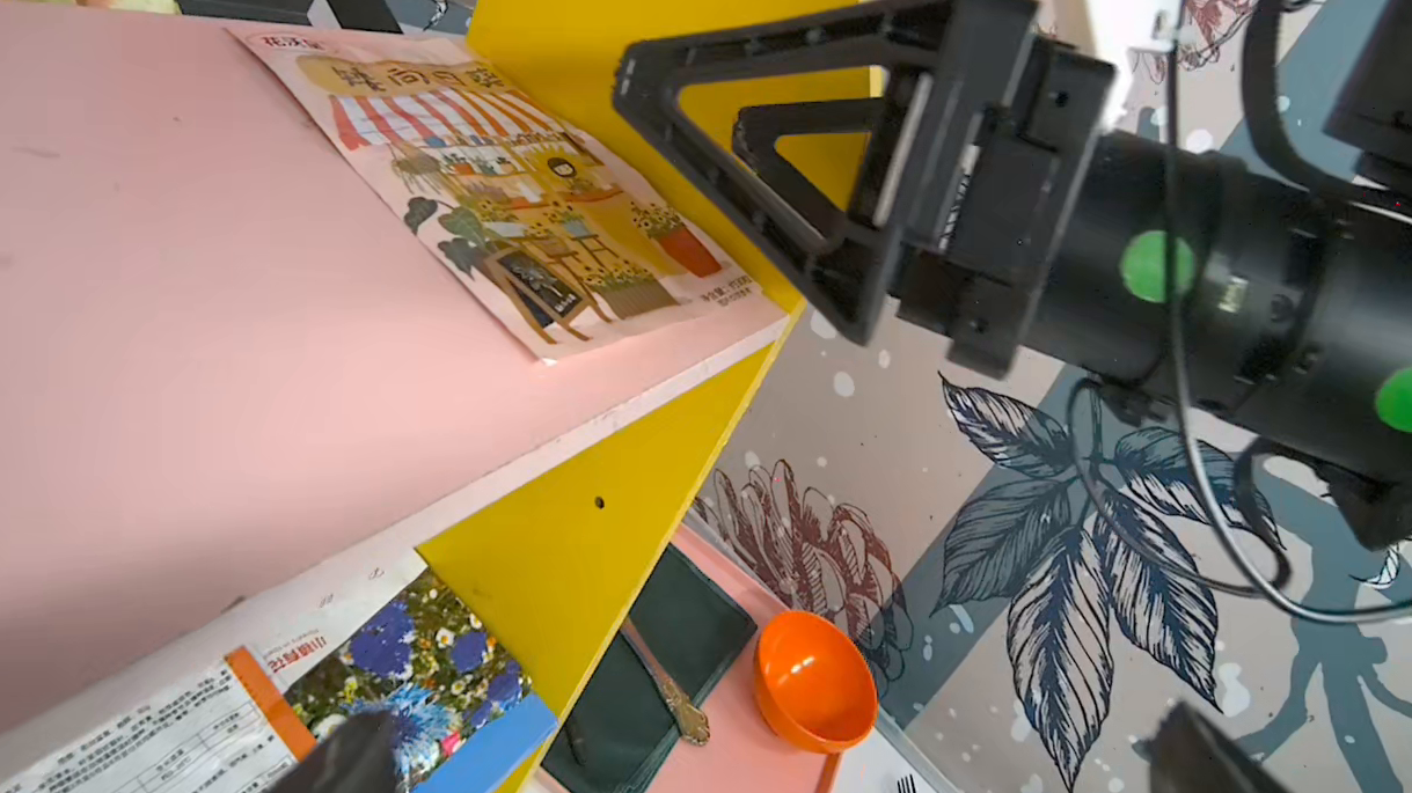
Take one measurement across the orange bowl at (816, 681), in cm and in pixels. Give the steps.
True span ≈ 10.2 cm
Edges: (755, 682), (873, 682)
Apparent span = 873 - 755 = 118 px
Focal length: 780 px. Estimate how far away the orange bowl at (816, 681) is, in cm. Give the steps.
Depth = focal length × true span / apparent span = 780 × 10.2 / 118 = 67.4 cm
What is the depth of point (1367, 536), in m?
0.179
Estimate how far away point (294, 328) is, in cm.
17.8
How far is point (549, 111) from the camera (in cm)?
33.7
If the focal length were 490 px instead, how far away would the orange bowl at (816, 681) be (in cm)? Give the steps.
Depth = focal length × true span / apparent span = 490 × 10.2 / 118 = 42.4 cm
